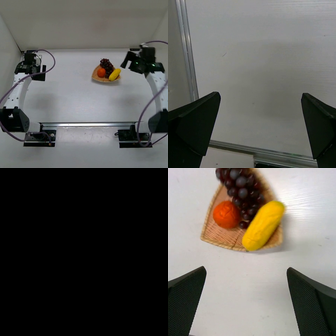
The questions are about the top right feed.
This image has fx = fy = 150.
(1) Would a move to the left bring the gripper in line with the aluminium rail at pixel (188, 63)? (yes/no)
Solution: yes
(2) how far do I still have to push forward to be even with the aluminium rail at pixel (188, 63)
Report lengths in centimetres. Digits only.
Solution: 19.1
